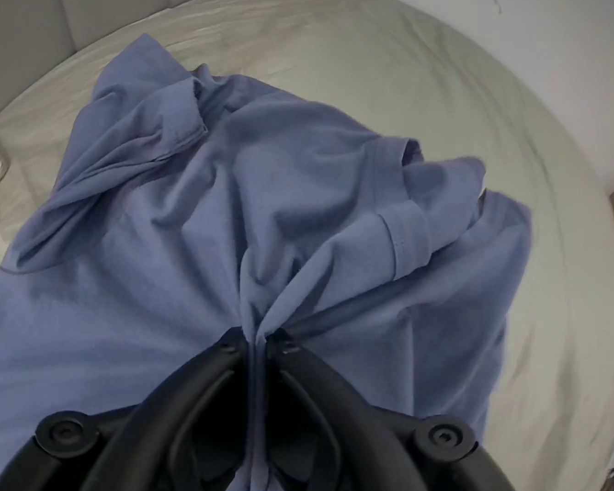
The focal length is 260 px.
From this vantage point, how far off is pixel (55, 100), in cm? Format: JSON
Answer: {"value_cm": 12.0}
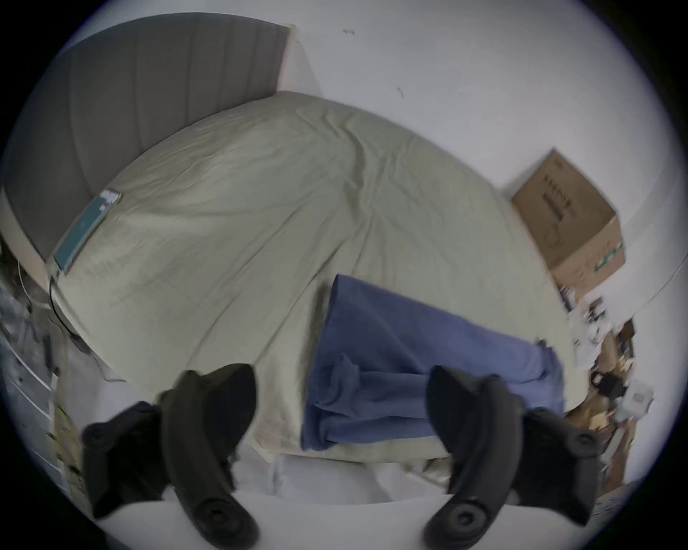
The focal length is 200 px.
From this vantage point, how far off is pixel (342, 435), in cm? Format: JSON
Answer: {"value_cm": 14.7}
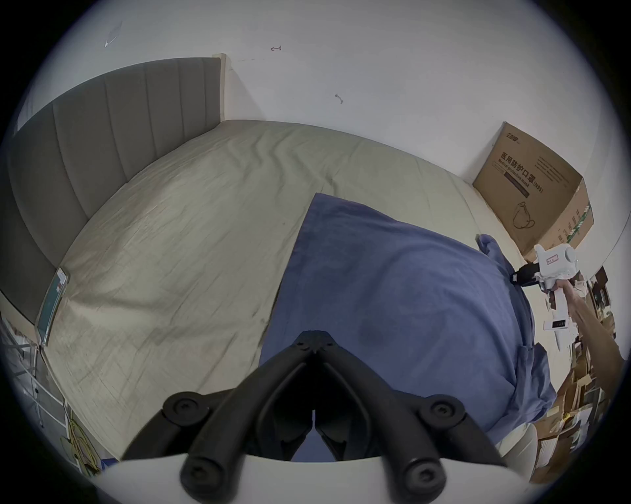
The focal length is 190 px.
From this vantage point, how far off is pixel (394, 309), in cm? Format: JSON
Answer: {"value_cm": 23.2}
